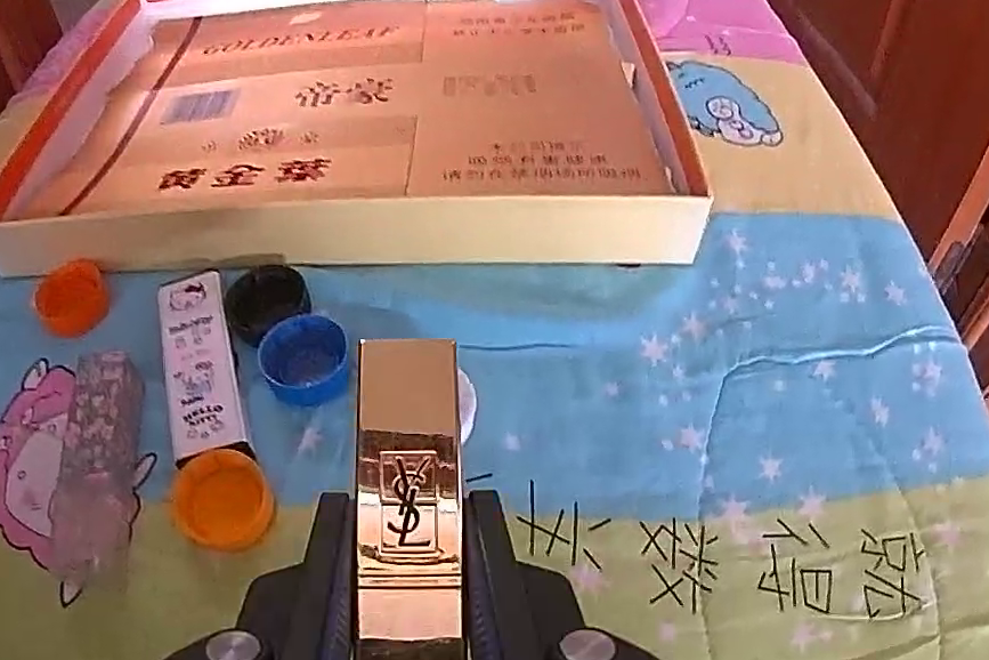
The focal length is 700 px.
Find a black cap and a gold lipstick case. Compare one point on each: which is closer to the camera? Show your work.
Black cap: at (266, 302), depth ≈ 24.3 cm
Gold lipstick case: at (407, 505), depth ≈ 11.0 cm
Depths: 11.0 < 24.3
Answer: gold lipstick case
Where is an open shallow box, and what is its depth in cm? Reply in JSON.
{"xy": [351, 248], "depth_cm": 25.6}
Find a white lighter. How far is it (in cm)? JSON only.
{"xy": [200, 362], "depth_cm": 22.9}
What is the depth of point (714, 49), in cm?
34.6
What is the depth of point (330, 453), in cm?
21.5
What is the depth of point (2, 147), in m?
0.351
